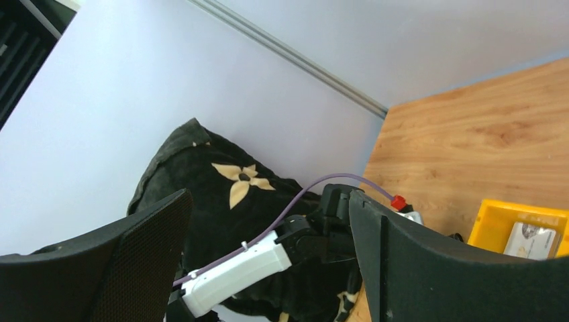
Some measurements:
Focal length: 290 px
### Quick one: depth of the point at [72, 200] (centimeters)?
Estimated at 71.3 centimeters.

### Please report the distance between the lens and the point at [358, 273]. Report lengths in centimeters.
71.2 centimeters from the camera.

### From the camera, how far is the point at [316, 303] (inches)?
Maybe 27.5 inches.

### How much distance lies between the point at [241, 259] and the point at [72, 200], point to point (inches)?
Roughly 20.4 inches in a straight line.

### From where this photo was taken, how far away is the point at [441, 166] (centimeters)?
About 66.4 centimeters.

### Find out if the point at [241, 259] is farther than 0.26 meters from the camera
yes

